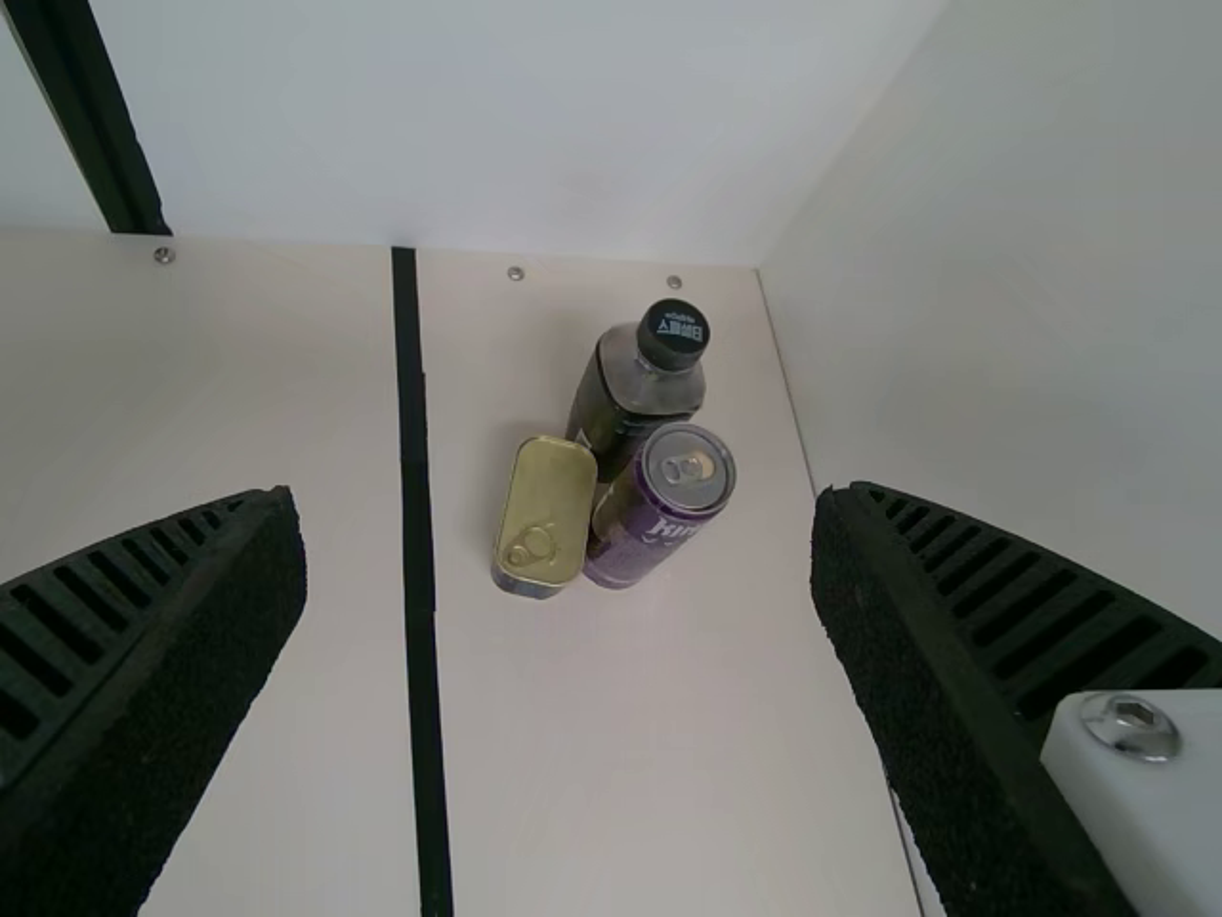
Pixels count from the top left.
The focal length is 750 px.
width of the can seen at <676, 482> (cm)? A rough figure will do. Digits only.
5
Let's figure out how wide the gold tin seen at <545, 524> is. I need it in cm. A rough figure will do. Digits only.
5
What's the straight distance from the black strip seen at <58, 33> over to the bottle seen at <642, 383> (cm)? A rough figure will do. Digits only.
37
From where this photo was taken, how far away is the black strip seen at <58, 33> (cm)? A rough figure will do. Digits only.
40
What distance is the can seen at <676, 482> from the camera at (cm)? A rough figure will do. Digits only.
40
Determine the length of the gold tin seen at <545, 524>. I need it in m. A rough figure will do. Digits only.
0.11
